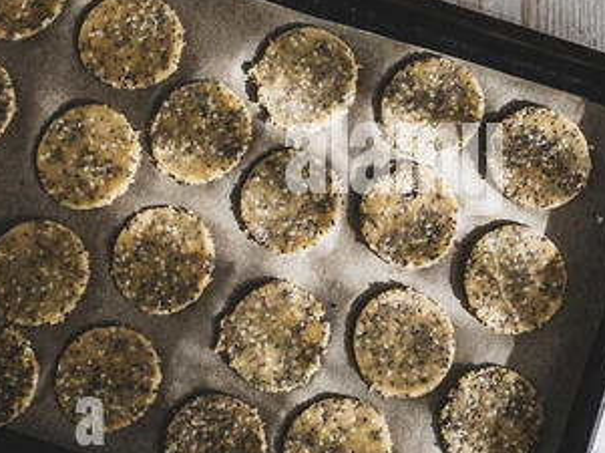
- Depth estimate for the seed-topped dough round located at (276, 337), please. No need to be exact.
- 610 millimetres
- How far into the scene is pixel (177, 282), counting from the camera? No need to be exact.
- 610 millimetres
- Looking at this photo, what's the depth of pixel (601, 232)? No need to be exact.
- 617 millimetres
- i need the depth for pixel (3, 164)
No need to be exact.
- 611 millimetres
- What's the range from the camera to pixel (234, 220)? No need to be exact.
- 615 millimetres
